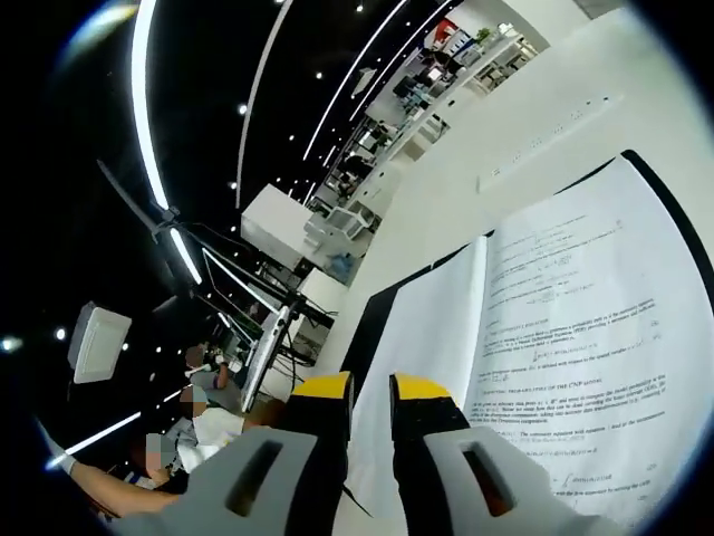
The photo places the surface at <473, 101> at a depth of 1.49 m.
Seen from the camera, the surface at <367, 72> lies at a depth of 4.30 m.
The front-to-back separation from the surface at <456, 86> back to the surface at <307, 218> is 2.90 m.
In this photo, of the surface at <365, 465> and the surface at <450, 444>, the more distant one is the surface at <365, 465>.
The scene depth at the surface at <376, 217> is 3.22 m.
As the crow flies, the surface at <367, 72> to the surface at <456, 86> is 4.42 m.
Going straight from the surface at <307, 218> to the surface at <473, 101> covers 3.62 m.
